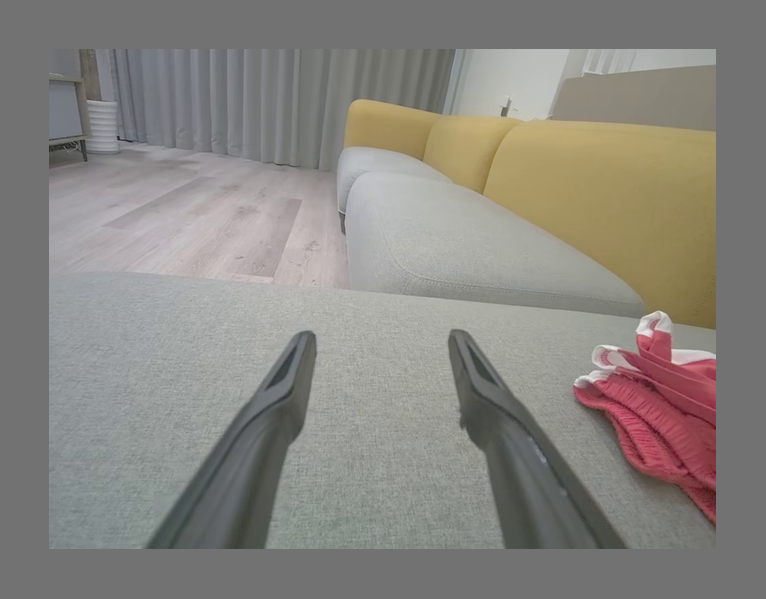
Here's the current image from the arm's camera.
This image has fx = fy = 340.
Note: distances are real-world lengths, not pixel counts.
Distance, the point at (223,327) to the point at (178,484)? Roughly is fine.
14 cm
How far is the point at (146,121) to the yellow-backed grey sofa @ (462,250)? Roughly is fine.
368 cm
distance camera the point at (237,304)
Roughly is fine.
33 cm
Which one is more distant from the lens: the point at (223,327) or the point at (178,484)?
The point at (223,327)
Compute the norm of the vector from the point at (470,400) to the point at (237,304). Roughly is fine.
29 cm
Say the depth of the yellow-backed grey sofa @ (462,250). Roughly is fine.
66 cm
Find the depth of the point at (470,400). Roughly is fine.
8 cm
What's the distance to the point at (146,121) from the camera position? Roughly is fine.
307 cm
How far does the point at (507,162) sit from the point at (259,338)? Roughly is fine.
145 cm
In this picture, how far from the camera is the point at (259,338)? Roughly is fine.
27 cm
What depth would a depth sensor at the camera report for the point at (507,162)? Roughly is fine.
144 cm
